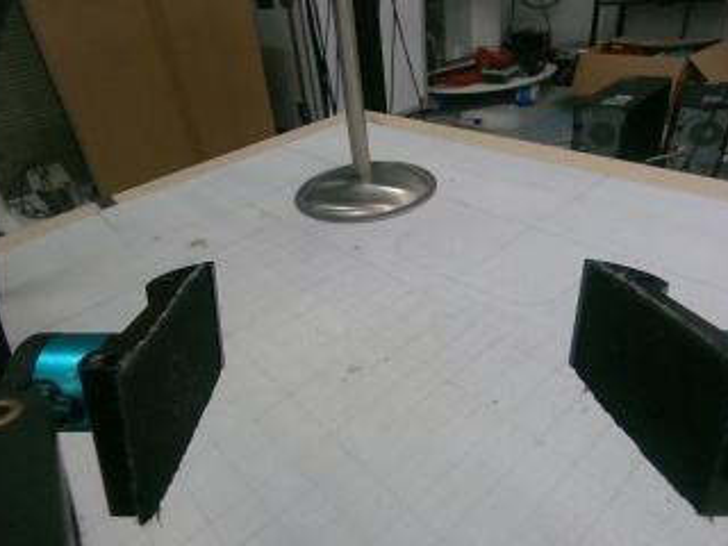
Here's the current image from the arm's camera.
Point [208, 303] has a depth from the camera of 93 mm.
Point [478, 494] has a depth from the camera of 225 mm.
Point [342, 242] has a depth from the camera of 435 mm.
Point [83, 92] has a depth from the camera of 1563 mm.
Point [720, 78] has a depth from the camera of 2294 mm.
Point [710, 108] has a depth from the camera of 1556 mm.
The segment joining point [720, 78] and point [342, 242] has a length of 2622 mm.
